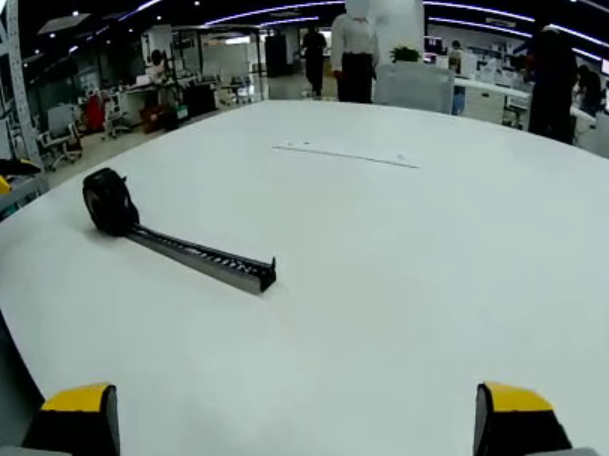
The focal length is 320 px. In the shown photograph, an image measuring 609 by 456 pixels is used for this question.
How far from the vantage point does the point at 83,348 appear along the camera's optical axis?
0.701 feet

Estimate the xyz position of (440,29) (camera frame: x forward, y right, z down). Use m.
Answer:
(5.203, 2.820, -4.155)

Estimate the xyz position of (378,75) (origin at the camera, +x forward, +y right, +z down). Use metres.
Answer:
(1.606, 0.418, -0.860)

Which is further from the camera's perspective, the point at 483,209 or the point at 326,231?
the point at 483,209

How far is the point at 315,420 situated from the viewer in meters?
0.171

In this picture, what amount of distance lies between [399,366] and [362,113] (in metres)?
0.901

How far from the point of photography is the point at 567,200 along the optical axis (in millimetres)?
418

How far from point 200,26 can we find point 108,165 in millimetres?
6070

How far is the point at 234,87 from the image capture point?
520.0cm

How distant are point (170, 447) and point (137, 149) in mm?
807

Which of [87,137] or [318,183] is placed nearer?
[318,183]

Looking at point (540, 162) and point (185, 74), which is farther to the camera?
point (185, 74)

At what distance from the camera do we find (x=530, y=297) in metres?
0.245

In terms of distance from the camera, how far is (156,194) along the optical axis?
0.483 metres

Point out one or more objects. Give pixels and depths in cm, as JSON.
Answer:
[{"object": "case", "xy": [110, 203], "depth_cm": 35.6}]

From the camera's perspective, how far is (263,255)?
0.326 m

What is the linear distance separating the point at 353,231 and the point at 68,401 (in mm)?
320

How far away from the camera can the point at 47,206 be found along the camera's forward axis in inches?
19.53
